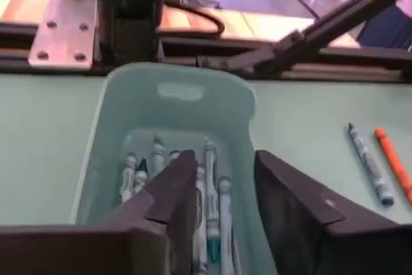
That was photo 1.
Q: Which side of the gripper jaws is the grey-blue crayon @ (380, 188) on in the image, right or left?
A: right
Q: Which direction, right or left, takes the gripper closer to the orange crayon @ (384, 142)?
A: right
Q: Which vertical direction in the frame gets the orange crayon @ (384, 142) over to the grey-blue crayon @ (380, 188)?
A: down
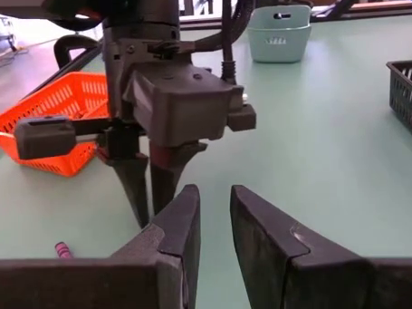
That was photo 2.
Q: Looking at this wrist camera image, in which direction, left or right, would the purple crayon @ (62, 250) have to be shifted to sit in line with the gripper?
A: right
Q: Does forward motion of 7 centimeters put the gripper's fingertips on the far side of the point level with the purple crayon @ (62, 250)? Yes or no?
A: no
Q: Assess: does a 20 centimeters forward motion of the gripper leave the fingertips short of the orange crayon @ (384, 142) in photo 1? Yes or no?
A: no
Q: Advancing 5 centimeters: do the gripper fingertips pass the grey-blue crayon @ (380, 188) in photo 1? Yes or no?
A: no
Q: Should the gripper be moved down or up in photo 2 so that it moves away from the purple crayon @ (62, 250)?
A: up
